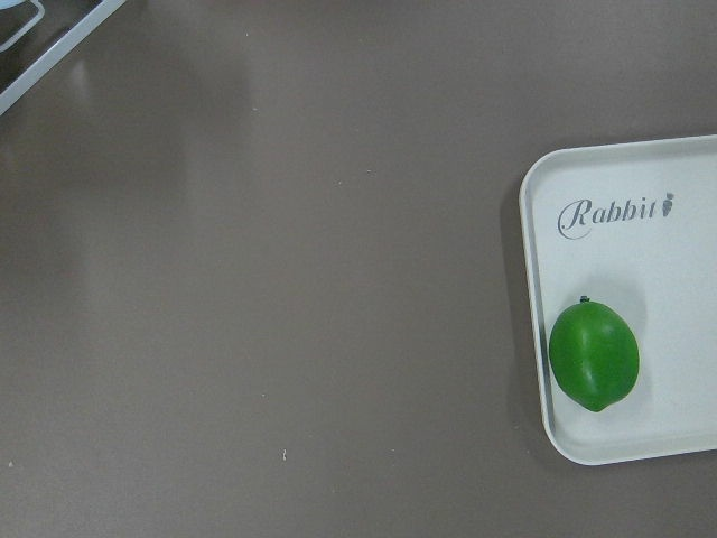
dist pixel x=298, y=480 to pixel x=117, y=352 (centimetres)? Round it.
15 cm.

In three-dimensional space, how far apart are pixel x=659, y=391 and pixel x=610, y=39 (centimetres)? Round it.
26 cm.

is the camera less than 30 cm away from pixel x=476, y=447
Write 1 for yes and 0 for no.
0

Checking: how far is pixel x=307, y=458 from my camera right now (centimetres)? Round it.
36 cm.

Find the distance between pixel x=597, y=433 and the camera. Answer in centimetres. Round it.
37 cm.

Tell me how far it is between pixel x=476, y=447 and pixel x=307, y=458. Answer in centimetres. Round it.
12 cm.

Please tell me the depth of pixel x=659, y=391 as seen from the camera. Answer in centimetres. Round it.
38 cm.

